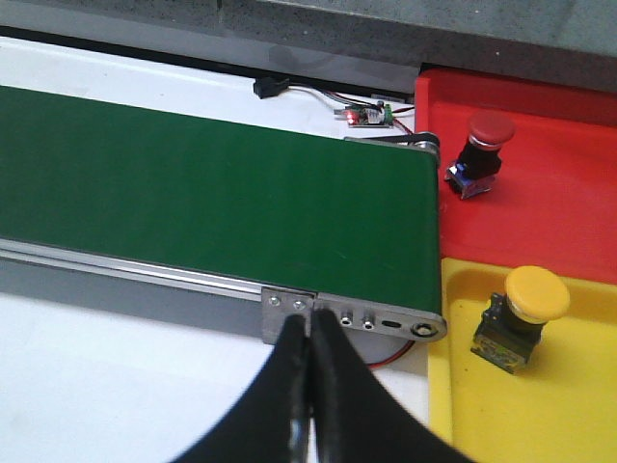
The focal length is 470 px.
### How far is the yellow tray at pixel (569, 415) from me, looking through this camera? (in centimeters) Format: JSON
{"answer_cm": 31.5}

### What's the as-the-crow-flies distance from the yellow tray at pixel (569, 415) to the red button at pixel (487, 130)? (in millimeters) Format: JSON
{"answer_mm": 215}

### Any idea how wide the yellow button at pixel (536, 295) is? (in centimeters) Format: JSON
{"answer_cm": 3.7}

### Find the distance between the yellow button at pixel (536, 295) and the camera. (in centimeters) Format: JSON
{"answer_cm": 28.5}

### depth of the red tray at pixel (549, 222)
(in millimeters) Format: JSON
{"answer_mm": 427}

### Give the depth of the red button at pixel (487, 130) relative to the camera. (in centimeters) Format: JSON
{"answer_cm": 38.7}

